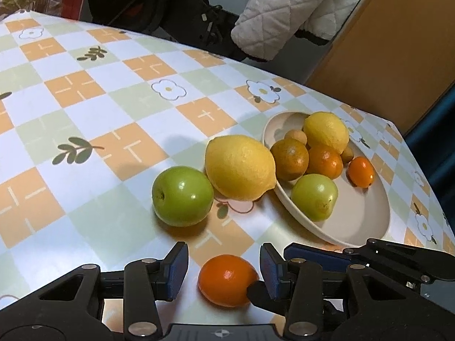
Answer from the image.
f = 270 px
I want to know how far the beige plate is from the camera. Report lengths in inches. Roughly is fine.
Answer:
Roughly 12 inches from the viewpoint.
Not the length, the width: how wide is the big lemon @ (240, 165) in inches? Roughly is fine.
Answer:
I'd estimate 2 inches.
Looking at this photo, is the big lemon @ (240, 165) or the green apple @ (183, 193) farther from where the picture was taken?
Answer:
That's the big lemon.
Determine whether the green apple @ (183, 193) is narrower than 0.83 inches.
Answer:
no
